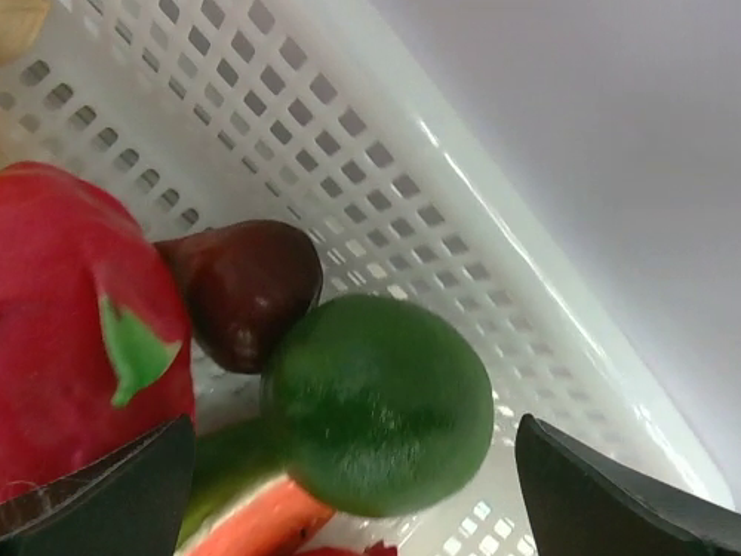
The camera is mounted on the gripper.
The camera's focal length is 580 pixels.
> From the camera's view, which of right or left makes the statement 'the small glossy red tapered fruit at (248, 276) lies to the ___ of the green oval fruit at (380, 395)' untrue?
right
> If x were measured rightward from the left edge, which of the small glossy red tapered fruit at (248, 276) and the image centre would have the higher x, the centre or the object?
the centre
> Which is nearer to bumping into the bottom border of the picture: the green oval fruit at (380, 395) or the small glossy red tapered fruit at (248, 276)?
the green oval fruit
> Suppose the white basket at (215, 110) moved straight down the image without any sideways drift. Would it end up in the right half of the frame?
no
